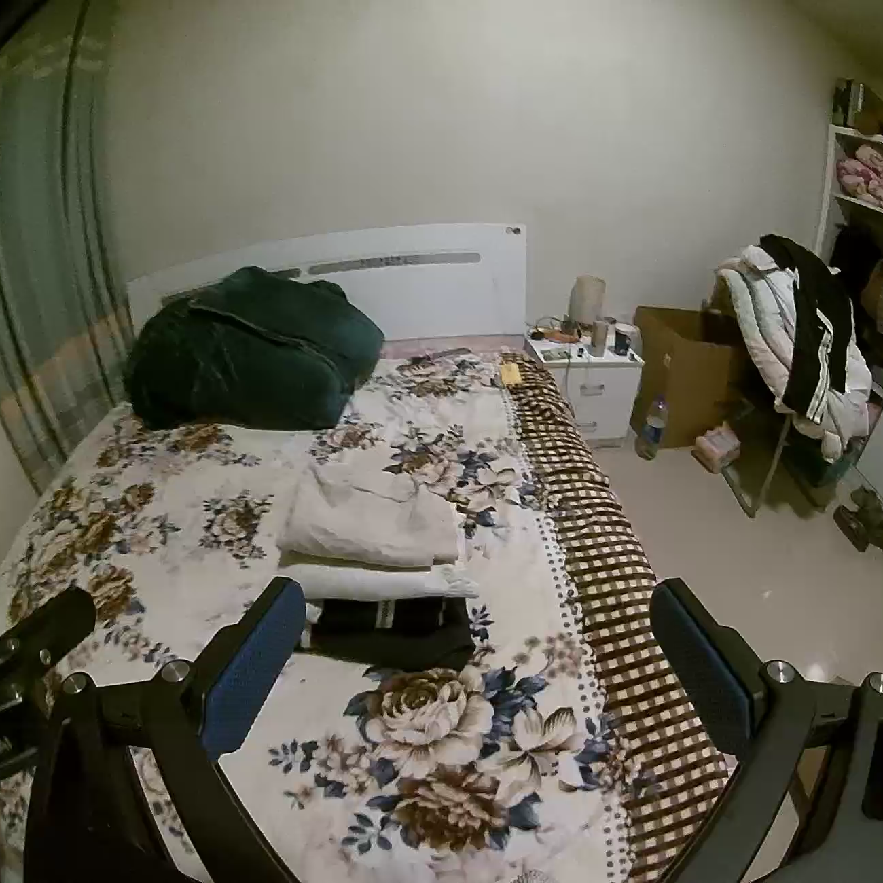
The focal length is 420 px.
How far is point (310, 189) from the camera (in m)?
1.18
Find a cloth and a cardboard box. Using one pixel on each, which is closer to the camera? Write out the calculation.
Cloth: pixel (348, 513), depth ≈ 51.7 cm
Cardboard box: pixel (695, 356), depth ≈ 150.1 cm
Depths: 51.7 < 150.1
Closer: cloth
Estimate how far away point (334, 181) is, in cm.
118.7
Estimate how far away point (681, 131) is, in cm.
123.1
